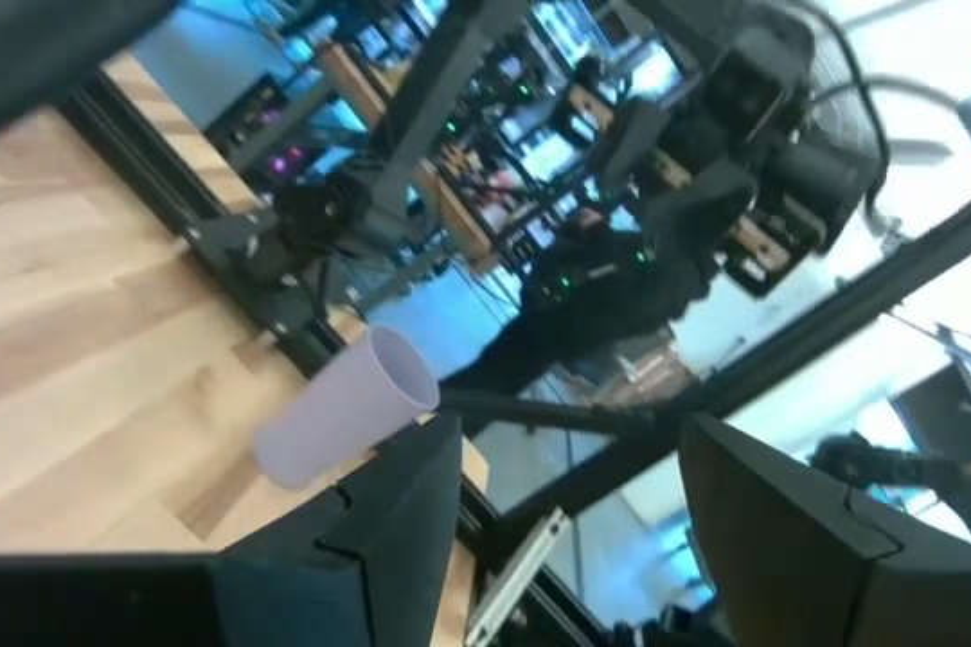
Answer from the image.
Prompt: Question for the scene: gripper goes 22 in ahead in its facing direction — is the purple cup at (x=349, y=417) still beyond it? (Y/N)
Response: N

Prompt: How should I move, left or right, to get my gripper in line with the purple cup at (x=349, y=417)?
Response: Left

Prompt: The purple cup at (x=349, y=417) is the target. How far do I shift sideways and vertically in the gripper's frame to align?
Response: Left by 5.6 in, down by 5.8 in

